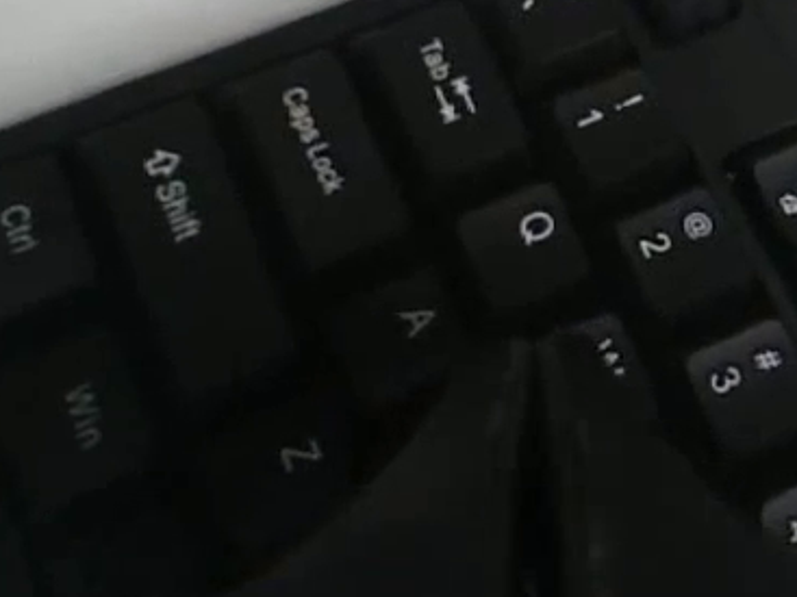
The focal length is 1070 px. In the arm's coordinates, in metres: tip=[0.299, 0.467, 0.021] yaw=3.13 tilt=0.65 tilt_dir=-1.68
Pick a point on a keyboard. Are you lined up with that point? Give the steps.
Keyboard: pixel (144, 320)
Spot straight below the gripper: (522, 470)
Gap right in the image ≈ -0.046 m
Gap up in the image ≈ 0.016 m
Image right, in the arm's axes = (cos(yaw), sin(yaw)) = (cos(3.13), sin(3.13)) = (-1.000, 0.012)
Image up, in the arm's axes = (-sin(yaw), cos(yaw)) = (-0.012, -1.000)
Move = gap right · image right + gap up · image up = -0.046 · (-1.000, 0.012) + 0.016 · (-0.012, -1.000) = (0.046, -0.017) m
Target = tip + move = (0.299, 0.467) + (0.046, -0.017) = (0.345, 0.450) m
Length of the move = √(0.046² + (-0.017)²) = 0.049 m
Lined up (within 0.02 m)? 0.049 ≥ 0.02, so no
